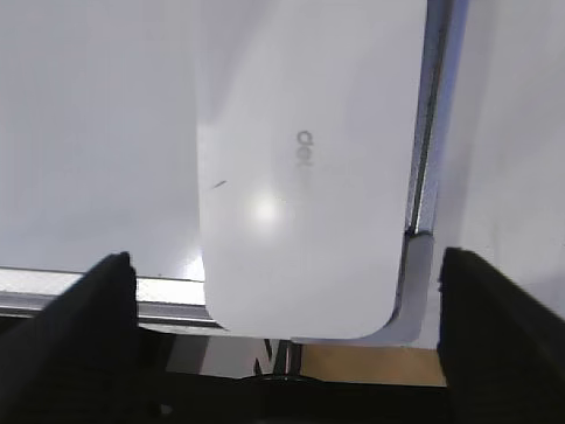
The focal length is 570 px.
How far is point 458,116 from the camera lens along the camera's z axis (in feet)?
0.658

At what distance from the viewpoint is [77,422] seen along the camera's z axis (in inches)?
3.73

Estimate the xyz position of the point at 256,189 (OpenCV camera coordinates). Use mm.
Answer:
(-8, -6, 167)

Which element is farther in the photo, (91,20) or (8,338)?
(91,20)

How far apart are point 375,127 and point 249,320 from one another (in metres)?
0.075

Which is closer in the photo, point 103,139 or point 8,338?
point 8,338

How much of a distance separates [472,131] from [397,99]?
59 millimetres

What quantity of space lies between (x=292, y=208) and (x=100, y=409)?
0.081 m

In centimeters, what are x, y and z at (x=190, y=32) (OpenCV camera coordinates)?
(-3.1, -6.0, 18.8)

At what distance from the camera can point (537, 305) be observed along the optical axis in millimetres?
95

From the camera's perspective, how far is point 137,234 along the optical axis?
0.712ft

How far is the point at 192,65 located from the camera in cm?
19.3

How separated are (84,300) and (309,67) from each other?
86 mm

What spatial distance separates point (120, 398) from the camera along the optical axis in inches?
4.52

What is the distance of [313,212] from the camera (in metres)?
0.170

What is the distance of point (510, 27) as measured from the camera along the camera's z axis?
0.611 feet

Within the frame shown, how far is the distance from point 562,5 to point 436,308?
12.2cm

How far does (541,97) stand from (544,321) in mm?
130

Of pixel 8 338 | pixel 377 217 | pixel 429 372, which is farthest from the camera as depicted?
pixel 429 372

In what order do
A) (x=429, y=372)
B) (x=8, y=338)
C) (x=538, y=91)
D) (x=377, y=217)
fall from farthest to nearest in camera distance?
(x=429, y=372)
(x=538, y=91)
(x=377, y=217)
(x=8, y=338)

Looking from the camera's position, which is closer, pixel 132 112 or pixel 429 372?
pixel 132 112

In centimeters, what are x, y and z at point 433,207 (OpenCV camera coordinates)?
(5.3, -0.2, 20.0)

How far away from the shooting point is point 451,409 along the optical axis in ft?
0.873
